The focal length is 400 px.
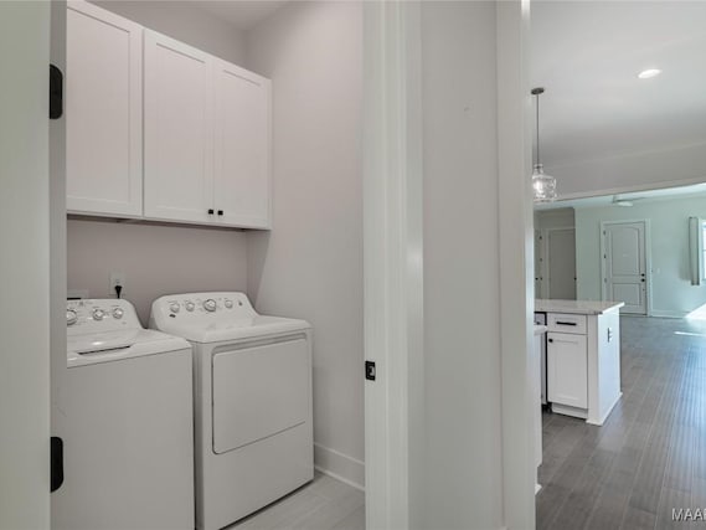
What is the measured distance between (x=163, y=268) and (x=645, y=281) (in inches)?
396

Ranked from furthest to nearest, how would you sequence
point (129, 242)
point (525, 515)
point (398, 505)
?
1. point (129, 242)
2. point (525, 515)
3. point (398, 505)

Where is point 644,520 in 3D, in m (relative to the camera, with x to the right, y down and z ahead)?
(1.35, 1.18, 1.84)

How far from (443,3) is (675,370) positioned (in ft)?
16.2

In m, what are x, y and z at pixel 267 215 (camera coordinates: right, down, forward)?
(-0.56, -0.33, 2.64)

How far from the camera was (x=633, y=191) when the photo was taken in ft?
17.7

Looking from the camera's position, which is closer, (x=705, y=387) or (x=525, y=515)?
(x=525, y=515)

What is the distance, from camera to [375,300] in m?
1.11

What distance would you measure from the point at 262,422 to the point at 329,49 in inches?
82.4

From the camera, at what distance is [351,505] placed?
2.02 m

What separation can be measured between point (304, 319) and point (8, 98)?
215 centimetres

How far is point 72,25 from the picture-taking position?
184 cm

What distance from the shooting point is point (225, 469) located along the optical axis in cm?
183

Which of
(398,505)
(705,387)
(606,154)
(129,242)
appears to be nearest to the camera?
(398,505)

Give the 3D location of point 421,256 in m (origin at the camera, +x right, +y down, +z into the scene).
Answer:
(0.20, -0.03, 1.15)

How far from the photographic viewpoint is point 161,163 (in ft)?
7.05

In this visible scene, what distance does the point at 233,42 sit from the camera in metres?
2.82

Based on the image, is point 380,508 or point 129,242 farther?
point 129,242

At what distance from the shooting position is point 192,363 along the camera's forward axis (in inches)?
71.1

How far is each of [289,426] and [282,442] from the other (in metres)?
0.08

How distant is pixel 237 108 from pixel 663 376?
479 cm

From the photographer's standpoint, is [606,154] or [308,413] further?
[606,154]

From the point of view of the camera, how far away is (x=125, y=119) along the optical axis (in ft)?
6.59
